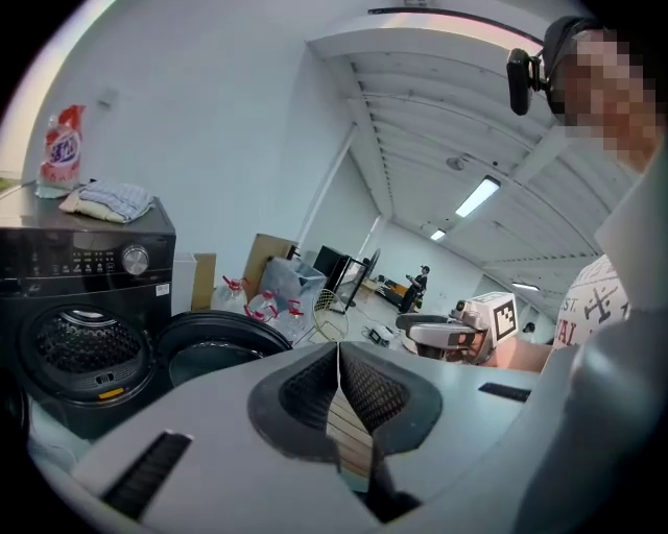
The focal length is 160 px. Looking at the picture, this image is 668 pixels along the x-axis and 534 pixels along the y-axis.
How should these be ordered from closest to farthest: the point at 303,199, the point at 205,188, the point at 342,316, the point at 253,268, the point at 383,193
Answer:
the point at 205,188, the point at 253,268, the point at 303,199, the point at 342,316, the point at 383,193

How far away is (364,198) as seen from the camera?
3.353m

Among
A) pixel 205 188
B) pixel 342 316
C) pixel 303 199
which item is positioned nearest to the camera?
pixel 205 188

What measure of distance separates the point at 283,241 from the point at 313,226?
69.3 centimetres

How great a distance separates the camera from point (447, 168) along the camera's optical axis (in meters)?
1.736

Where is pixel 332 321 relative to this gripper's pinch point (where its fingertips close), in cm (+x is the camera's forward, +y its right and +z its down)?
(223.3, -5.0, 82.6)

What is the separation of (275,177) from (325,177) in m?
0.742

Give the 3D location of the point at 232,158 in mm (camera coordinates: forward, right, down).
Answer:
(826, -691, -720)

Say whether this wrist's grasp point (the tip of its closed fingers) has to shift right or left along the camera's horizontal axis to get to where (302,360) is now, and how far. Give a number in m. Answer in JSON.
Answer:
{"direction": "left", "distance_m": 0.026}

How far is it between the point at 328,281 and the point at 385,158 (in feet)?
7.629

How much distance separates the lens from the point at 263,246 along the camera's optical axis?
1.453m

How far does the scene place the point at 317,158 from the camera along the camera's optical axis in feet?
4.882

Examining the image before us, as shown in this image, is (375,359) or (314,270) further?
(314,270)

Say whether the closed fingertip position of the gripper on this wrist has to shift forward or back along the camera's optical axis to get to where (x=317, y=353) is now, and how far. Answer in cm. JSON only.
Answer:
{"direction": "back", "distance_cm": 2.1}

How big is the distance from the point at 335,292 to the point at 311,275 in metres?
1.084

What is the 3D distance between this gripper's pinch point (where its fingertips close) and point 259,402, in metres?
0.076

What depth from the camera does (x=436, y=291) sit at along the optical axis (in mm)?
4746

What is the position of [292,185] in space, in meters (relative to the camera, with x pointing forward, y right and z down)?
(1.418, -0.415, -0.782)

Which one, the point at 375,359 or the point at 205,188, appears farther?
the point at 205,188

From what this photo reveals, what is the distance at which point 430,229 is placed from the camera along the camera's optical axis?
14.158 ft

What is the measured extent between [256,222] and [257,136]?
0.697 metres

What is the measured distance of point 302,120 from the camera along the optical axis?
1073mm

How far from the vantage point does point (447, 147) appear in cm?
139.6

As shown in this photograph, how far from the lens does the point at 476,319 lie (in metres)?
0.186

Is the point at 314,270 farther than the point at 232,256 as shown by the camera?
Yes

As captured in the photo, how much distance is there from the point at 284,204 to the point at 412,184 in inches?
101.36

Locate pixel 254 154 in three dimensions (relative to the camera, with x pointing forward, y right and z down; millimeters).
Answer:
(942, -594, -808)
